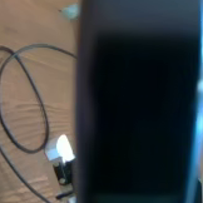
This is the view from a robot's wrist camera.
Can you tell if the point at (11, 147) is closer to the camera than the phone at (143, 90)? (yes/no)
no
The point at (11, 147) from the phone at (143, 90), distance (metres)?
~0.540 metres
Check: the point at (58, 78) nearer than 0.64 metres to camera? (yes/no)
no
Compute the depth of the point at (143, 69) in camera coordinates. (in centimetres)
~4.2 centimetres
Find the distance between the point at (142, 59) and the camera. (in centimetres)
~4.2 centimetres
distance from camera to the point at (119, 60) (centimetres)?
~4.2 centimetres
